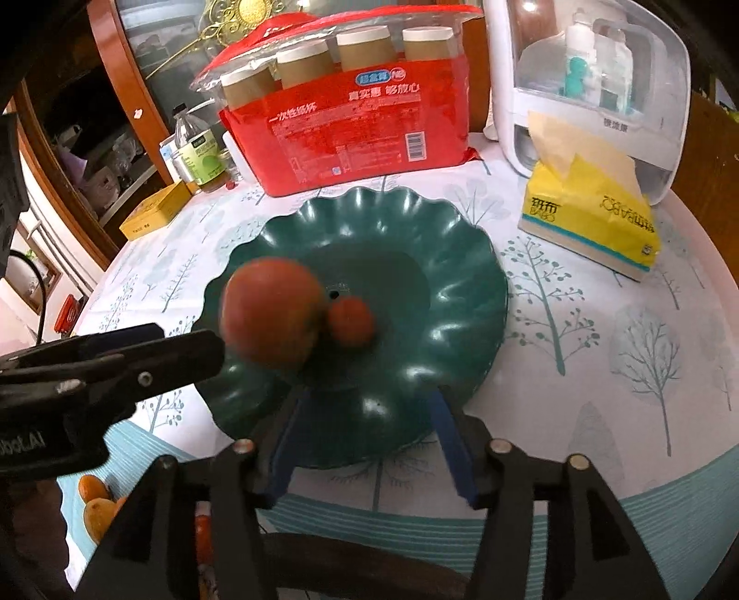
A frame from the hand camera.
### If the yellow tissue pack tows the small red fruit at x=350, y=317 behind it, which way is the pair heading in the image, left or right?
right

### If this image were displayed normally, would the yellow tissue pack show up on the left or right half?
right

